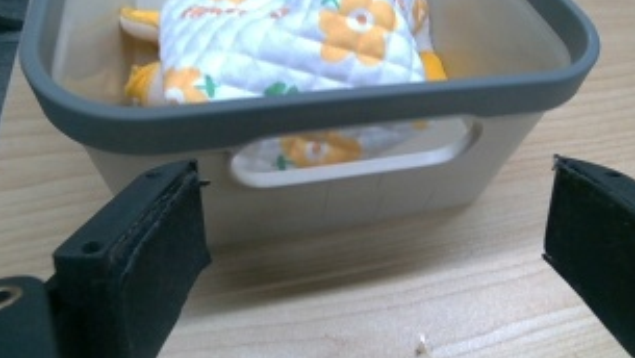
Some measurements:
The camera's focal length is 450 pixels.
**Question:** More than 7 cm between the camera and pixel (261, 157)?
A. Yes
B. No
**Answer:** A. Yes

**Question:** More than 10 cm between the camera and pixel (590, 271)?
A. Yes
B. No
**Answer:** B. No

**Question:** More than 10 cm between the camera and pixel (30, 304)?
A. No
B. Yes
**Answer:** A. No

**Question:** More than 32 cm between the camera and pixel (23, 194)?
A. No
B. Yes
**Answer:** A. No

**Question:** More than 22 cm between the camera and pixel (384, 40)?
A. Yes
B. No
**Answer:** B. No

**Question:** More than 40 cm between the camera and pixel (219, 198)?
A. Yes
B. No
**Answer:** B. No

